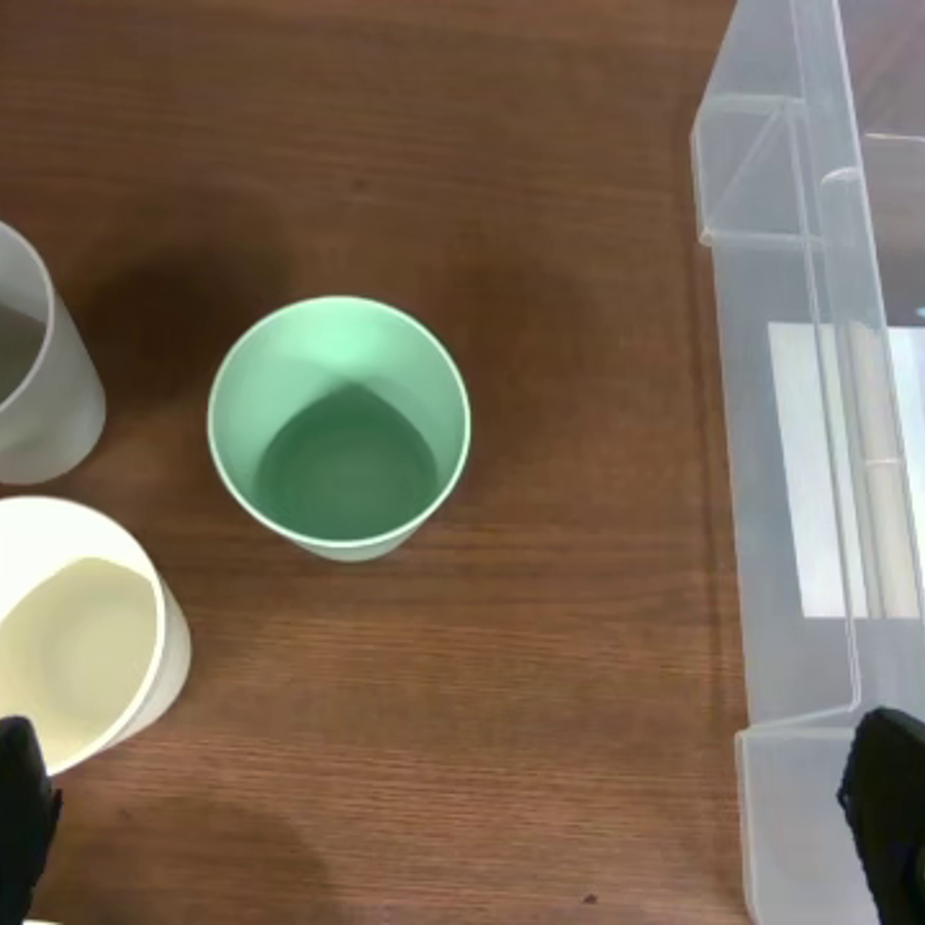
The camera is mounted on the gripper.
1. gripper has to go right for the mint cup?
no
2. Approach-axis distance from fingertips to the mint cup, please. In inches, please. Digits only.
8.7
